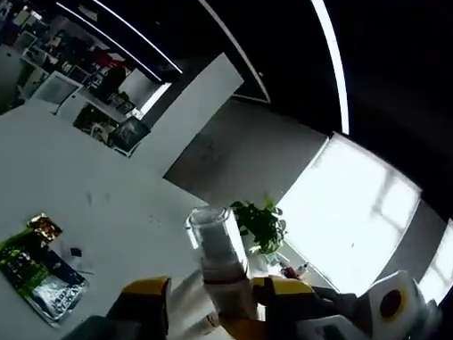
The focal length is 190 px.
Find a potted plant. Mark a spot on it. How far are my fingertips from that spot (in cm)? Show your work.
Where the fingertips would meet: pixel (211, 265), depth ≈ 12.4 cm
Potted plant: pixel (263, 224), depth ≈ 103.2 cm
Ahead = object depth - fingertip depth = 103.2 - 12.4 = 90.8 cm
Right of the fingertips ≈ 27.9 cm
Down from the fingertips ≈ 12.9 cm
Straight-line distance = sqrt(ahead^2 + right^2 + down^2) = sqrt(90.8^2 + 27.9^2 + 12.9^2) = 95.9 cm
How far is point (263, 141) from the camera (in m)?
3.130
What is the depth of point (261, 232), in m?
1.020
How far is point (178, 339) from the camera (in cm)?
27.2
